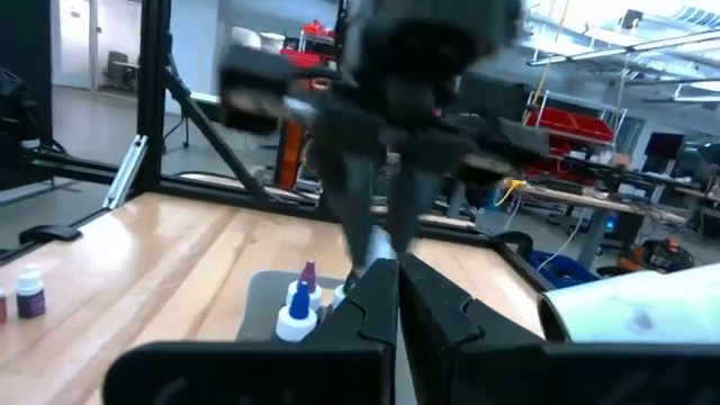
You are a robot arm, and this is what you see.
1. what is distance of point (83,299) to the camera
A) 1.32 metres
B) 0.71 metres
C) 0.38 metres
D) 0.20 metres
C
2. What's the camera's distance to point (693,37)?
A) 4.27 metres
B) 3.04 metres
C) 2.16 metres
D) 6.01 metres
A
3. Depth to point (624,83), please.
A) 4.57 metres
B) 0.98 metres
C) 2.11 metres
A
